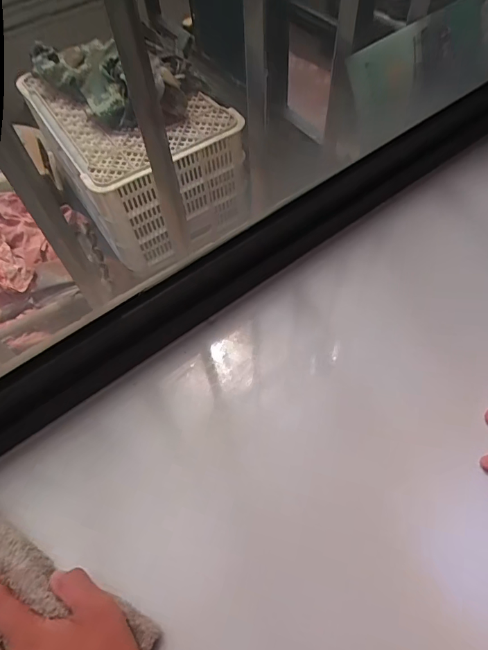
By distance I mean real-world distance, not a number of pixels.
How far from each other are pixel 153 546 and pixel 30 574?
0.106 m

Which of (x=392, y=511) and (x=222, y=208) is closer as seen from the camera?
(x=392, y=511)

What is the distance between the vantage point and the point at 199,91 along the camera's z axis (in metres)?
1.219

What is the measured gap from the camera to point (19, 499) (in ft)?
1.193

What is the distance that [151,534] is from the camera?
1.277 ft

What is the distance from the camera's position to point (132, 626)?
30.3 centimetres

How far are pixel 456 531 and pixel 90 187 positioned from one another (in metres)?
0.967

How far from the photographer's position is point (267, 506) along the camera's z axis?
43.0 cm

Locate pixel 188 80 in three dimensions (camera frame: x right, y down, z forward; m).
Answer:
(-0.161, -0.706, 1.211)

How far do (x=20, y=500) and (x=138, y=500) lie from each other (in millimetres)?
100

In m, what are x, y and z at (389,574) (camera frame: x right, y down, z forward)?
(0.141, 0.242, 0.407)

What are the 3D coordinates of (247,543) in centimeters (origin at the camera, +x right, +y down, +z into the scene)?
(0.3, 21.6, 41.4)

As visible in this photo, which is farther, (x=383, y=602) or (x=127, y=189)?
(x=127, y=189)

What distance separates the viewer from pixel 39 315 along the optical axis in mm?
1100

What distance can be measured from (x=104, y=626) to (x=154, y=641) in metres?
0.044

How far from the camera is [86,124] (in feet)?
3.810

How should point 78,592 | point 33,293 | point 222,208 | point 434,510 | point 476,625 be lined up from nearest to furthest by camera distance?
point 78,592, point 476,625, point 434,510, point 33,293, point 222,208

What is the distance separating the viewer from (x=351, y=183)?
474mm

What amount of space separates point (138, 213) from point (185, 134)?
23.9 cm

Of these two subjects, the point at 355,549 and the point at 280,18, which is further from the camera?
the point at 280,18

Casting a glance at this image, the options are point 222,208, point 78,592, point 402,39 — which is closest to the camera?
point 78,592

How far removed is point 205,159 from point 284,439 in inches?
35.03

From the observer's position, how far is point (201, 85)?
1231mm
